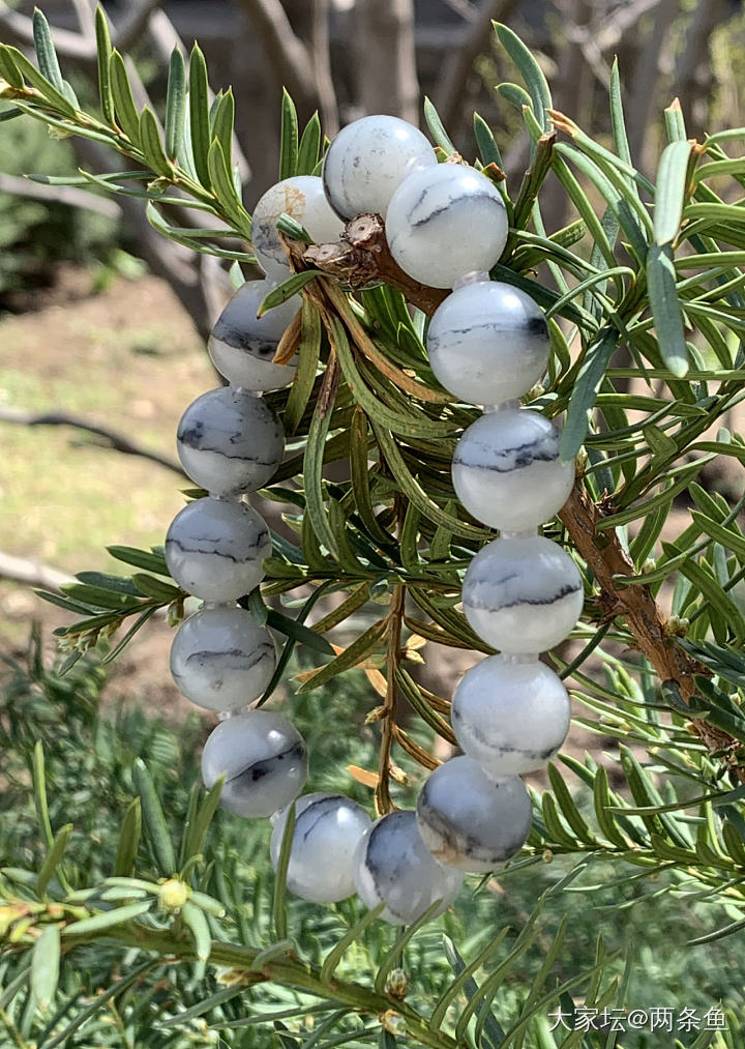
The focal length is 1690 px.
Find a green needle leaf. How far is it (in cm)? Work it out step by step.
Pixel: (199, 114)
Edges: (196, 45), (204, 187)
Span in pixels = √((204 − 196)² + (187 − 45)²) = 142 px
True span ≈ 1.7 cm
Distance = focal length × true span / span in pixels = 1690 × 1.7 / 142 = 20.2 cm
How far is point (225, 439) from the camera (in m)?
0.187
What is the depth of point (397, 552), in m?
0.193
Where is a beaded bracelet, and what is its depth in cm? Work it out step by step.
Pixel: (486, 487)
Edges: (386, 914), (392, 122)
Span in pixels = √((392 − 386)² + (914 − 122)²) = 792 px
True span ≈ 8.3 cm
Distance = focal length × true span / span in pixels = 1690 × 8.3 / 792 = 17.7 cm
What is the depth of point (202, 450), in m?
0.188
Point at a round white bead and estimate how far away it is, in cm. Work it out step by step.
Pixel: (510, 715)
Edges: (455, 693), (565, 737)
Span in pixels = √((565 − 455)² + (737 − 693)²) = 118 px
True span ≈ 1.2 cm
Distance = focal length × true span / span in pixels = 1690 × 1.2 / 118 = 17.2 cm
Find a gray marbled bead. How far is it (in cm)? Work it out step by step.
Pixel: (488, 342)
Edges: (456, 289), (520, 396)
Span in pixels = √((520 − 456)² + (396 − 289)²) = 125 px
True span ≈ 1.2 cm
Distance = focal length × true span / span in pixels = 1690 × 1.2 / 125 = 16.2 cm
